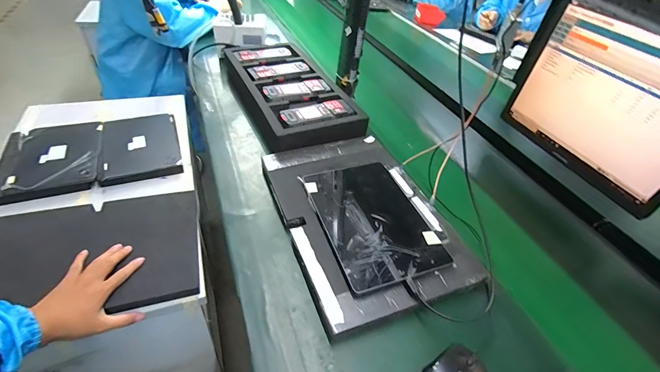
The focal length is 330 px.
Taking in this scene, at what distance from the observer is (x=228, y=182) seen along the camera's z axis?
636 millimetres

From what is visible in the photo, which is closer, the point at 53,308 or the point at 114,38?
the point at 53,308

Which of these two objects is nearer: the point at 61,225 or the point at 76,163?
the point at 61,225

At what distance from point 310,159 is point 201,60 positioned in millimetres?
578

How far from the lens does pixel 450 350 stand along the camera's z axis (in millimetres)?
416

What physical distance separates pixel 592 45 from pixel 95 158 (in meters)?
1.068

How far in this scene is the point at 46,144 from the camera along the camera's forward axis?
787mm

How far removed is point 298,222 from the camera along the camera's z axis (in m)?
0.554

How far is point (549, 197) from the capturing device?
742 mm

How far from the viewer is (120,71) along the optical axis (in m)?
1.141

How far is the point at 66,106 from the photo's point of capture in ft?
3.109

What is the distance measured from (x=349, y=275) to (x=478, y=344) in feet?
0.655

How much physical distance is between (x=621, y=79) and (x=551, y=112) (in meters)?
0.129

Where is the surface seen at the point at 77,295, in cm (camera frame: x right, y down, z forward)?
(-38.8, 16.8, 50.8)

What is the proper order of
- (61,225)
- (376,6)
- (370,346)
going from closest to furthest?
(370,346) → (61,225) → (376,6)

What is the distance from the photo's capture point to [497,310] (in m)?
0.498

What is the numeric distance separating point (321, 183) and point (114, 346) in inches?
18.92

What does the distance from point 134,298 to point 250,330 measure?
243 millimetres

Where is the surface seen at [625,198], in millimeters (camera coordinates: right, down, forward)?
(548, 23, 616)

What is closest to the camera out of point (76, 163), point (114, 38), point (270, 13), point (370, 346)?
point (370, 346)

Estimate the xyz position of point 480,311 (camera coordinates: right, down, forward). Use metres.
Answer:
(0.216, 0.181, 0.476)

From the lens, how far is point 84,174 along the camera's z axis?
73.5cm
